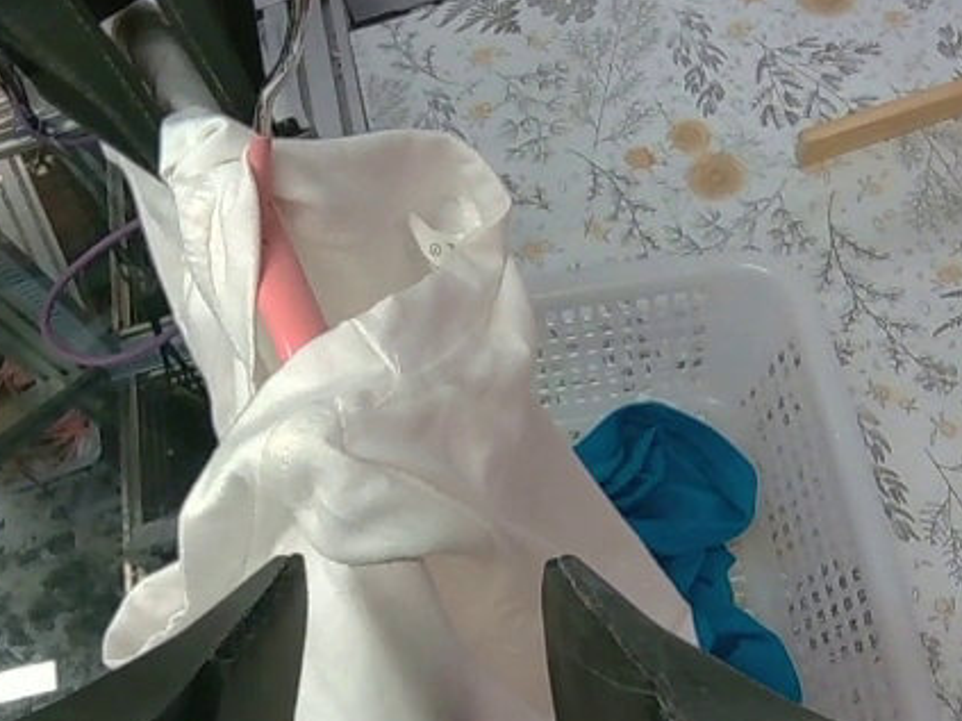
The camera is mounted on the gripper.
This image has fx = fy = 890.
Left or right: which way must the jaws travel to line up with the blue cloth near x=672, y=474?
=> Right.
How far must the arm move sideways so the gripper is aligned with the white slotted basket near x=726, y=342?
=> Right by 6.7 inches.
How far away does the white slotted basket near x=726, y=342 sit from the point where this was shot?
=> 20.1 inches.
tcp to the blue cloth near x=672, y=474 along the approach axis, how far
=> 9.4 inches.
